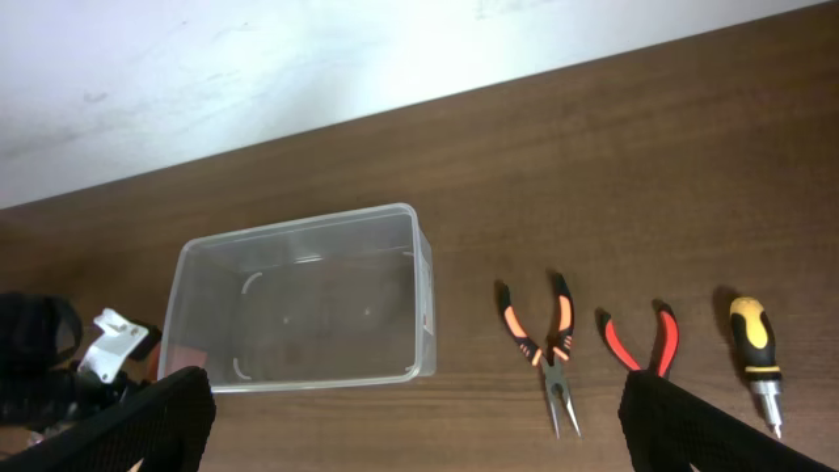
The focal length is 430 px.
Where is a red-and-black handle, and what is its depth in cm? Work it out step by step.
Location: (531, 352)
Endpoints: (499, 294), (538, 364)
Span in the image = √((538 − 499)² + (364 − 294)²) = 80 px
Physical span ≈ 8.5 cm
Depth = focal length × physical span / span in the image = 430 × 8.5 / 80 = 45.7 cm
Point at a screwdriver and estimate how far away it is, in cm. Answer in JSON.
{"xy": [750, 320], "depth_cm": 38.5}
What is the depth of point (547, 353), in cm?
45.5
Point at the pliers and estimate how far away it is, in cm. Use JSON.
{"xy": [557, 341], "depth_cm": 44.5}
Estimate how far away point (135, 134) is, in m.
0.68
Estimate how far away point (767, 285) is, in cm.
41.6
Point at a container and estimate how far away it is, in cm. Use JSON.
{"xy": [302, 312], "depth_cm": 56.5}
